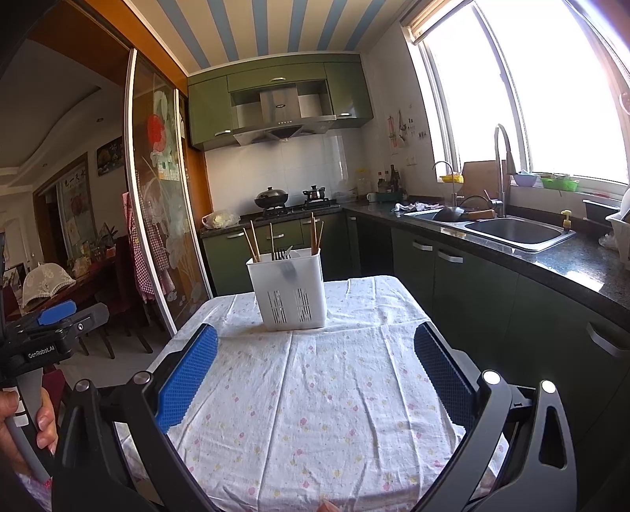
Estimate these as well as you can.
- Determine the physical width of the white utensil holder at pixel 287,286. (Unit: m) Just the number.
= 0.14
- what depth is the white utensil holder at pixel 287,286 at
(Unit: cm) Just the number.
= 47
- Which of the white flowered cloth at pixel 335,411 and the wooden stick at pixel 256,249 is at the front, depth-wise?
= white flowered cloth
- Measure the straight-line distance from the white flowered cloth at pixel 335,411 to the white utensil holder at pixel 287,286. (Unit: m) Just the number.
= 0.25
